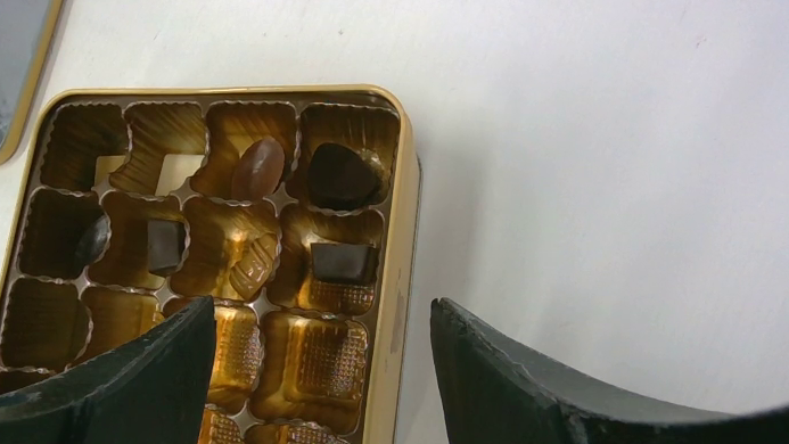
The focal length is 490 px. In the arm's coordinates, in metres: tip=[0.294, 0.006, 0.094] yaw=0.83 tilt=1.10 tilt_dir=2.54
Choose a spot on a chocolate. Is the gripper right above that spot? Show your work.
Chocolate: pixel (344, 262)
Going straight down, the gripper lands at: (349, 316)
Offset right in the picture ~ -0.005 m
Offset up in the picture ~ 0.024 m
Picture right, in the arm's axes = (cos(yaw), sin(yaw)) = (cos(0.83), sin(0.83)) = (0.675, 0.738)
Picture up, in the arm's axes = (-sin(yaw), cos(yaw)) = (-0.738, 0.675)
Move = offset right * picture right + offset up * picture up = -0.005 * (0.675, 0.738) + 0.024 * (-0.738, 0.675) = (-0.021, 0.013) m
Goal = tip + move = (0.294, 0.006) + (-0.021, 0.013) = (0.273, 0.019) m
Length of the move = sqrt((-0.021)**2 + 0.013**2) = 0.025 m
Lined up (within 0.02 m)? 0.025 >= 0.02, so no
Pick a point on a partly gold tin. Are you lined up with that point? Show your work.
Partly gold tin: pixel (136, 150)
Going straight down, the gripper lands at: (349, 316)
Offset right in the picture ~ -0.104 m
Offset up in the picture ~ 0.081 m
Picture right, in the arm's axes = (cos(yaw), sin(yaw)) = (cos(0.83), sin(0.83)) = (0.675, 0.738)
Picture up, in the arm's axes = (-sin(yaw), cos(yaw)) = (-0.738, 0.675)
Move = offset right * picture right + offset up * picture up = -0.104 * (0.675, 0.738) + 0.081 * (-0.738, 0.675) = (-0.130, -0.022) m
Goal = tip + move = (0.294, 0.006) + (-0.130, -0.022) = (0.164, -0.016) m
Length of the move = sqrt((-0.130)**2 + (-0.022)**2) = 0.132 m
Lined up (within 0.02 m)? 0.132 >= 0.02, so no
